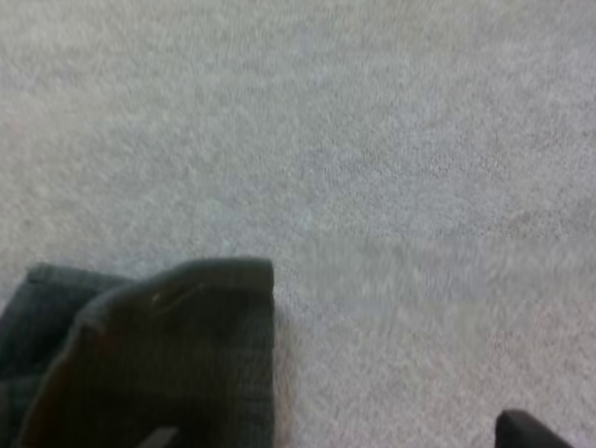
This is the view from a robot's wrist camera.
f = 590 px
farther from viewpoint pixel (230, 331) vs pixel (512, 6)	pixel (512, 6)
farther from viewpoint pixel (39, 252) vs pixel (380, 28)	pixel (380, 28)
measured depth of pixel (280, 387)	25.1cm
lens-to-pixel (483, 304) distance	28.1cm
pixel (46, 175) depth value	26.0cm
